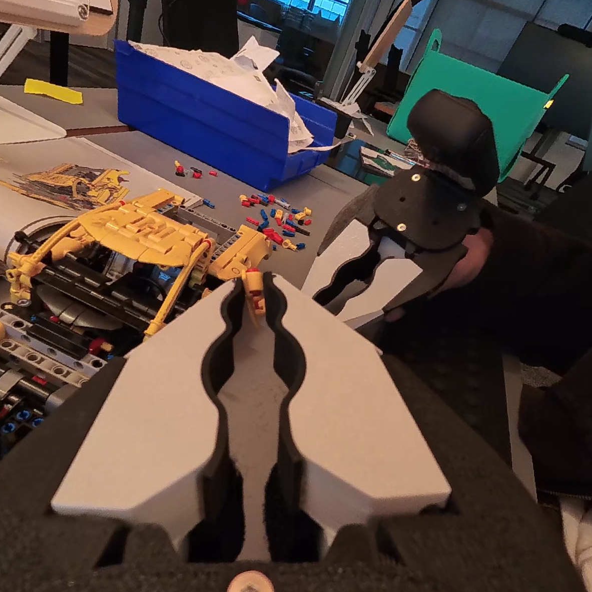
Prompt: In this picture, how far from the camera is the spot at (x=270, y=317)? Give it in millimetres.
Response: approx. 127 mm

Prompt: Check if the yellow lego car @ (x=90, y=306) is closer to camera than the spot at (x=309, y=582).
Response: no

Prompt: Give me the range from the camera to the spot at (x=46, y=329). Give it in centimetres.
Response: approx. 19.8 cm

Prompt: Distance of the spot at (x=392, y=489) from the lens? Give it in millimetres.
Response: approx. 66 mm

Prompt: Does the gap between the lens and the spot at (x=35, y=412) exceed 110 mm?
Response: yes

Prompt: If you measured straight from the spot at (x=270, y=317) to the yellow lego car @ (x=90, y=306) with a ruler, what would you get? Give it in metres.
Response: approx. 0.130 m

